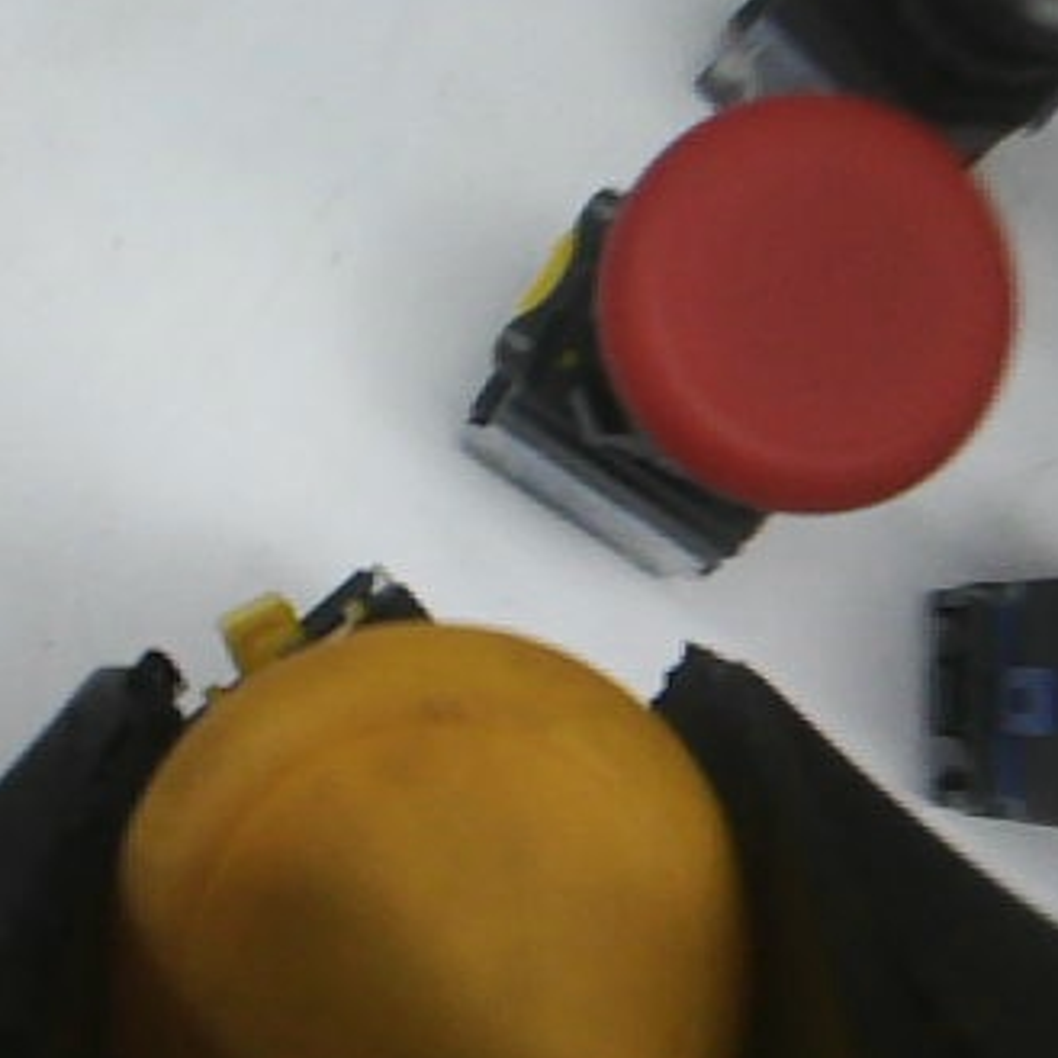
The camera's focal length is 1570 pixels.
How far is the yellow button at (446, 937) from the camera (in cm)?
9.6
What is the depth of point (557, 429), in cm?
17.9
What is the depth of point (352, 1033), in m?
0.09
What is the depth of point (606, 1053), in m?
0.09
